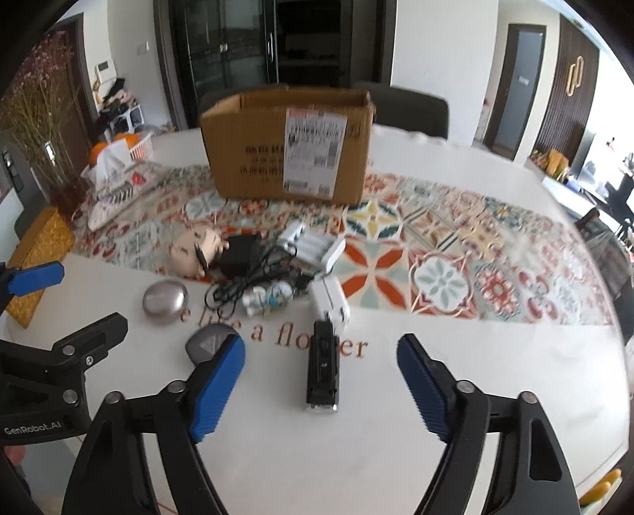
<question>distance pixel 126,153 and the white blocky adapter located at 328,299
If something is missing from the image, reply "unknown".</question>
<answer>21.0 in.</answer>
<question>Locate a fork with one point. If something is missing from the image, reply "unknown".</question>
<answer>unknown</answer>
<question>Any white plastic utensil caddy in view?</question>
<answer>No.</answer>
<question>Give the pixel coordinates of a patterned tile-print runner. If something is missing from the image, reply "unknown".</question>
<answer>436,253</answer>
